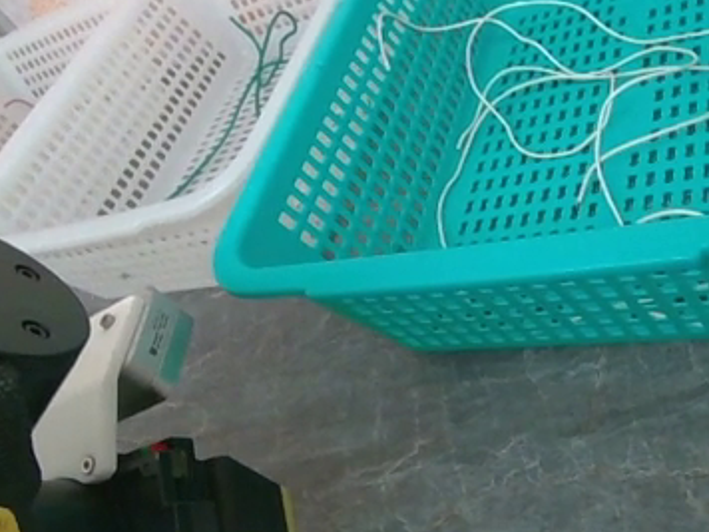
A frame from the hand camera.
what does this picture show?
it shows part of a robot gripper near a teal plastic basket with white cords in it and white baskets beside it, one holding a green cord, all on a grey surface.
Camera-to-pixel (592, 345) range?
33.0 centimeters.
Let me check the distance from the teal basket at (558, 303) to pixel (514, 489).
Looks like 7.9 centimeters.
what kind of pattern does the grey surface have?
it has a marble-like pattern with thin, pale veins.
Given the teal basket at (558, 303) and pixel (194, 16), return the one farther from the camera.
Pixel (194, 16) is further.
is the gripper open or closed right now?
i can't tell for sure, since only part of the gripper is in view.
